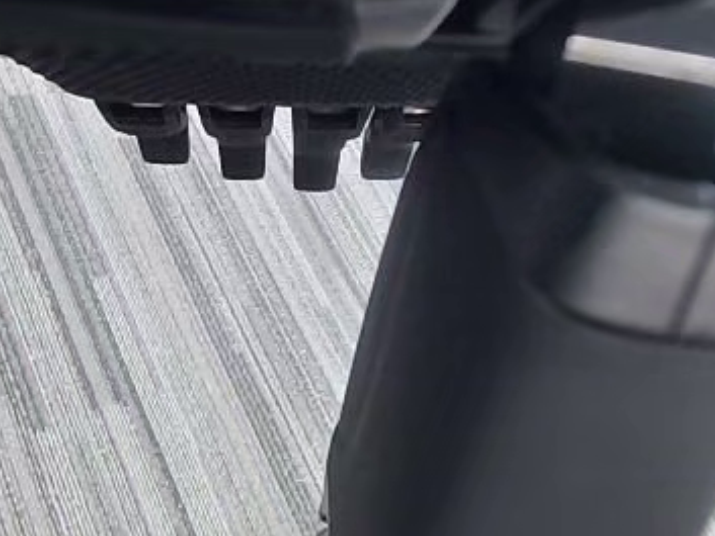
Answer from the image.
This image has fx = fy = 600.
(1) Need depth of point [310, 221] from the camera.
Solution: 81.6 centimeters
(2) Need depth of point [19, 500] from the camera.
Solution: 47.6 centimeters
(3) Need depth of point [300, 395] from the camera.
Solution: 68.3 centimeters
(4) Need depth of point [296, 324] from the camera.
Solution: 72.5 centimeters
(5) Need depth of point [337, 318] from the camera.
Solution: 76.4 centimeters
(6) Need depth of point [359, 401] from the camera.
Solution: 6.9 centimeters
